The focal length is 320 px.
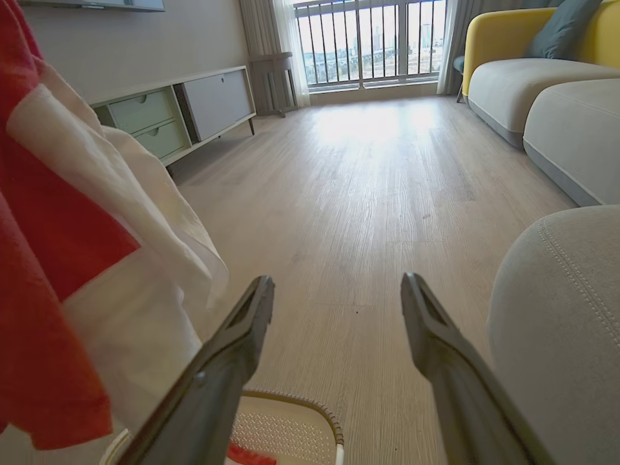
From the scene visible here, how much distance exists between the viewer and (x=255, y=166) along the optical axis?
1.951m

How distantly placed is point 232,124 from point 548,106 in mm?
1875

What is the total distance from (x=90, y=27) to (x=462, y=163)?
6.515 feet

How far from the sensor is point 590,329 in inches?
10.88

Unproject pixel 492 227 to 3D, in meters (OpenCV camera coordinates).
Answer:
(0.606, -0.016, 1.014)

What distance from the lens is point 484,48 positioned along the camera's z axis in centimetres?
227.6

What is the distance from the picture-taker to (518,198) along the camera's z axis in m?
1.150

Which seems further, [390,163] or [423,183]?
[390,163]

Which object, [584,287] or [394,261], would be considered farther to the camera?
[394,261]

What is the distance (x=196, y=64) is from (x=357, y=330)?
2.491m

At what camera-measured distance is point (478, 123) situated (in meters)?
2.067

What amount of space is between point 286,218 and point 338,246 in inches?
12.66

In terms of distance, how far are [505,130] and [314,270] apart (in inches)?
52.69

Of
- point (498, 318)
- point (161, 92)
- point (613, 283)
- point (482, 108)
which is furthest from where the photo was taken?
point (482, 108)

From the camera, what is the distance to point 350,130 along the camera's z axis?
241.6cm

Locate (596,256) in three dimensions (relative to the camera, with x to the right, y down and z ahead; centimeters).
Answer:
(31.7, 2.6, 32.5)

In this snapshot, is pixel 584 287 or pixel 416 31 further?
pixel 416 31

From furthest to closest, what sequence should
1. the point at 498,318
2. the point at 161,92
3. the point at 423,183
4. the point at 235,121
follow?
the point at 235,121, the point at 161,92, the point at 423,183, the point at 498,318

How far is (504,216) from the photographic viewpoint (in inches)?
41.89

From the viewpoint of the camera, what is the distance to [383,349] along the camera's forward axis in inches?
27.13

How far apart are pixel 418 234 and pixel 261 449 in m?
0.798

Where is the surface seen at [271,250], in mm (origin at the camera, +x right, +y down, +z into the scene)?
(-130, 62, 1112)

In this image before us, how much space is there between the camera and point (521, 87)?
1417 mm
